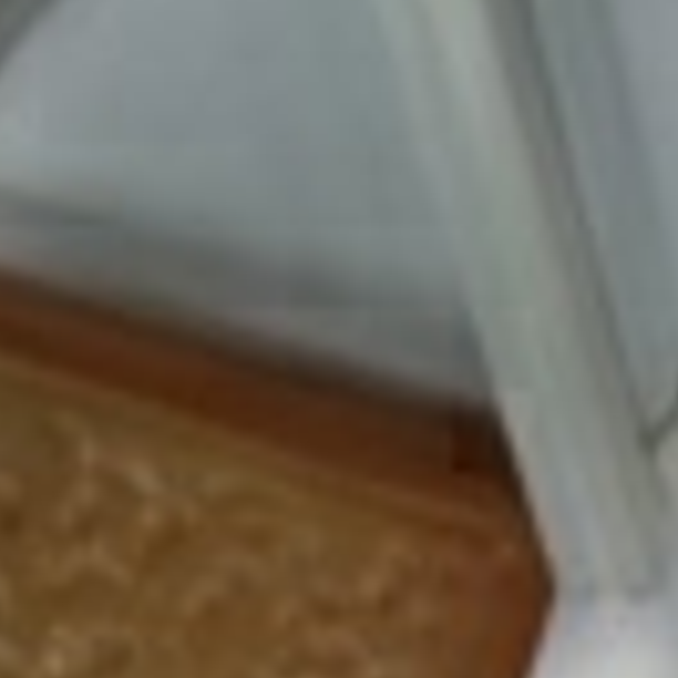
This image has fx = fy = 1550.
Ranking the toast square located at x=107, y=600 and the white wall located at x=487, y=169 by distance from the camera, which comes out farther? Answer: the toast square
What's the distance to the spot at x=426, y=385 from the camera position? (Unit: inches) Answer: 6.0 inches
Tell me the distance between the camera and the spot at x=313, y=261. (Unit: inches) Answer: 5.9 inches
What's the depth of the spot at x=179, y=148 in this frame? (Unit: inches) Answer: 5.9 inches
